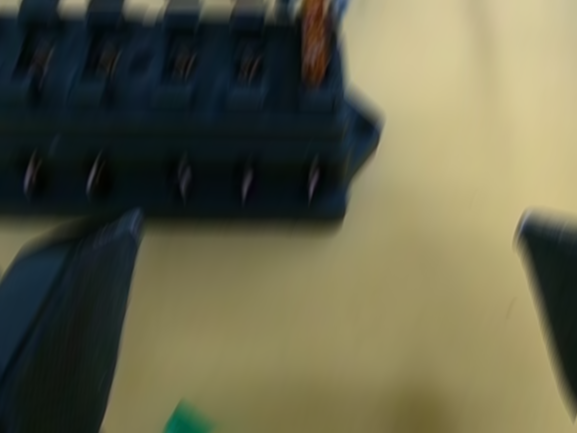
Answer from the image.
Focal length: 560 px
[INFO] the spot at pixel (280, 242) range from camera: 139 mm
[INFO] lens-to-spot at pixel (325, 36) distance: 125 mm
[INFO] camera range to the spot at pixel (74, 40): 128 mm
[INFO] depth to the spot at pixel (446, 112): 161 mm
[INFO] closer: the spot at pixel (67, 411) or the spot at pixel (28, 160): the spot at pixel (67, 411)
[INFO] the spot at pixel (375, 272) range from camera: 135 mm
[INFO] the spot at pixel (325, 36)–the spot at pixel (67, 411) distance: 92 mm
